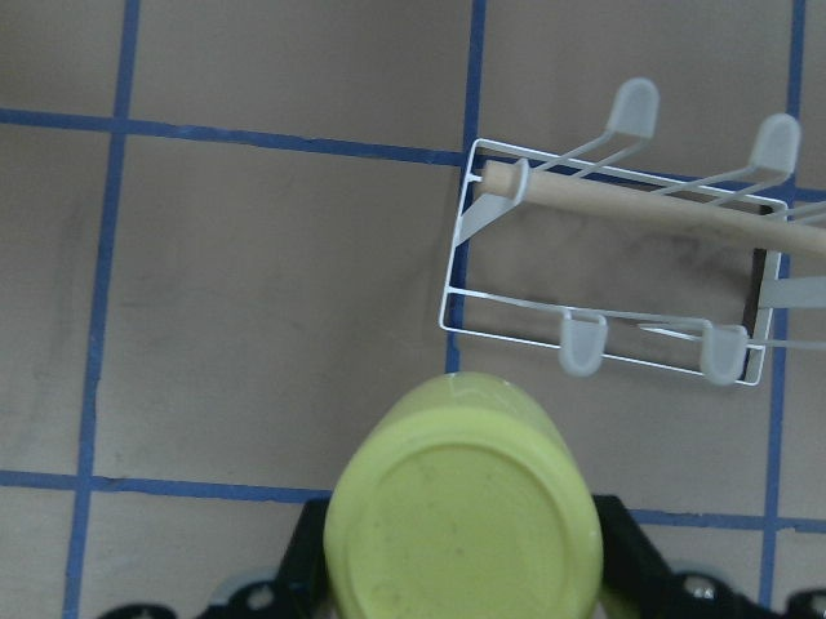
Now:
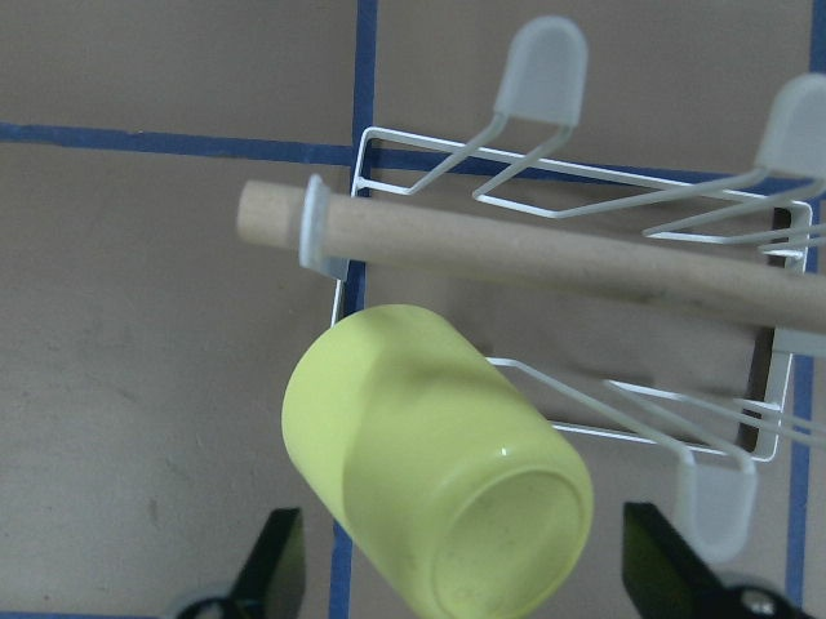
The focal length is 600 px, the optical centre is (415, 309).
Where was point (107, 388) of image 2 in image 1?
[283, 320]
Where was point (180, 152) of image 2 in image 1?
[340, 153]
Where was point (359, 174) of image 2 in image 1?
[470, 171]
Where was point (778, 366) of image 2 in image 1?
[762, 317]
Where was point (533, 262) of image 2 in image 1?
[634, 206]
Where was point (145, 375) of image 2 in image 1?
[310, 311]
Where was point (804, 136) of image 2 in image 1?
[775, 147]
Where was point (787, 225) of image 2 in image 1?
[770, 212]
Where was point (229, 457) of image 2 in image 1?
[368, 372]
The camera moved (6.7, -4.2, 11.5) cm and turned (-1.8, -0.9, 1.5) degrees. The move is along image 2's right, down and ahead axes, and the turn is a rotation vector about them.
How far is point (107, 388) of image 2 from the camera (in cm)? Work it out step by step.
In image 1: (283, 320)
Lens distortion: small
With the camera's turn undone = (283, 320) rotated by (1.8, 0.9, -1.5) degrees = (293, 304)
Shift in x = 293 − 107 = 186 px
Pixels from centre = 293 − 415 = -122 px
Depth = (focal length × move right − pixels from centre × move ahead) ÷ shift = (600 × 6.7 − (-122) × 11.5) ÷ 186 = (4020 − (-1403)) ÷ 186 = 5423 ÷ 186 = 29.2 cm
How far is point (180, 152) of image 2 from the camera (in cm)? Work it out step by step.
In image 1: (340, 153)
Lens distortion: small
With the camera's turn undone = (340, 153) rotated by (1.8, 0.9, -1.5) degrees = (345, 135)
Shift in x = 345 − 180 = 165 px
Pixels from centre = 345 − 415 = -70 px
Depth = (focal length × move right − pixels from centre × move ahead) ÷ shift = (600 × 6.7 − (-70) × 11.5) ÷ 165 = (4020 − (-805)) ÷ 165 = 4825 ÷ 165 = 29.2 cm
